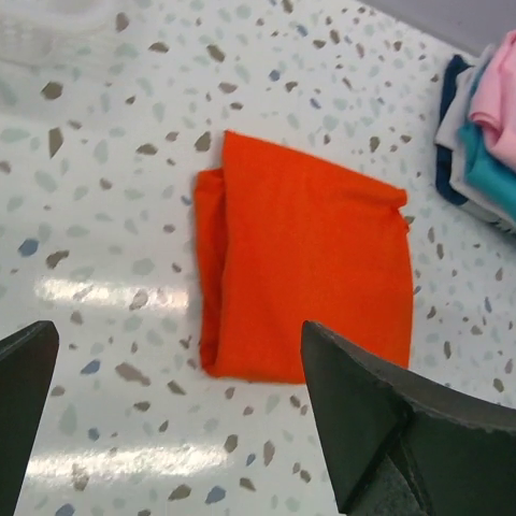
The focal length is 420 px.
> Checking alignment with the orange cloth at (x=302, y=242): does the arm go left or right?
I'd say right.
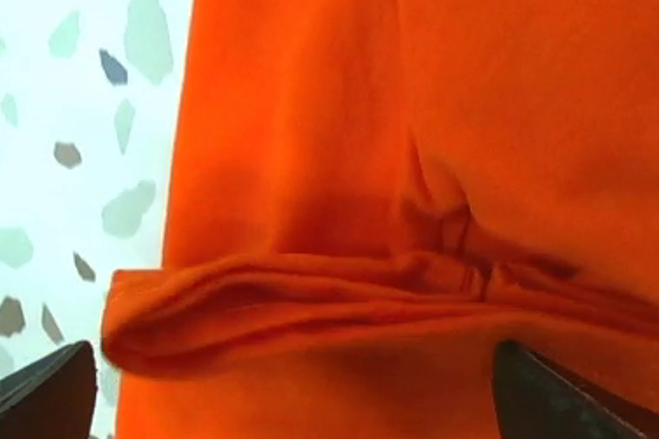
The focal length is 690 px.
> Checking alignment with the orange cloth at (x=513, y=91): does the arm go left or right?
I'd say right.
